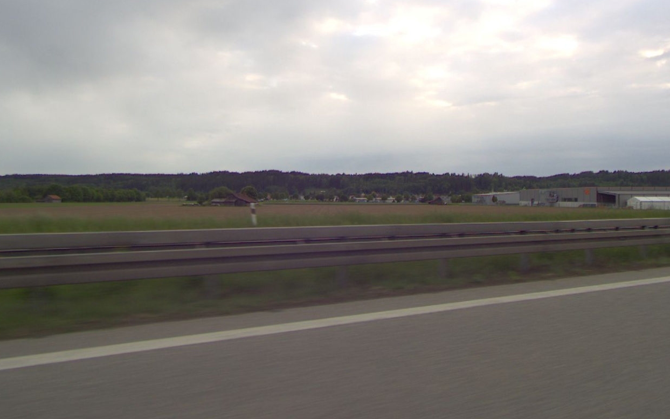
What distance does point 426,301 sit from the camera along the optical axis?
7.01m

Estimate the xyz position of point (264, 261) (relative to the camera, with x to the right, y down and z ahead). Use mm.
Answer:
(-917, 646, 6939)

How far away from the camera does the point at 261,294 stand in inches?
276

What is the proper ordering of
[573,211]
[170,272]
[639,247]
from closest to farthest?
[170,272], [639,247], [573,211]

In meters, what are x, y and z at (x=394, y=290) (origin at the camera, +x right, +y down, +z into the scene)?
(0.84, 1.10, 7.55)

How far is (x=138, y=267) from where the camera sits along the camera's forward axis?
6.15 metres

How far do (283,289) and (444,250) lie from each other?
2733mm

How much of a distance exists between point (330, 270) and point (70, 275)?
4032 millimetres

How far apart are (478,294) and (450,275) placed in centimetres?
130

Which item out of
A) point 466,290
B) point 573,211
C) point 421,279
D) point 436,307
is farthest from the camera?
point 573,211

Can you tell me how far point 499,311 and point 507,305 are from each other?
0.35 meters

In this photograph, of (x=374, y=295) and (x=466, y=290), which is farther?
(x=466, y=290)

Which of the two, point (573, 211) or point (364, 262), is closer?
point (364, 262)

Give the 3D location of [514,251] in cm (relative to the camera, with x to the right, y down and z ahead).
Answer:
(316, 71, 937)

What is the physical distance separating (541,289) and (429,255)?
1.72 metres

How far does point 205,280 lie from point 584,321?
4566 millimetres

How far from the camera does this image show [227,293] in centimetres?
714

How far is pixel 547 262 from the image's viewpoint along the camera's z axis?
10621 mm

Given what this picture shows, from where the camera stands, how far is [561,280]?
886 centimetres

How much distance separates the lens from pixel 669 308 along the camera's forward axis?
6.96m

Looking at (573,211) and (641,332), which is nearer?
(641,332)

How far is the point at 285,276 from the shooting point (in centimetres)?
817

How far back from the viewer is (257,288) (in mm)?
7608
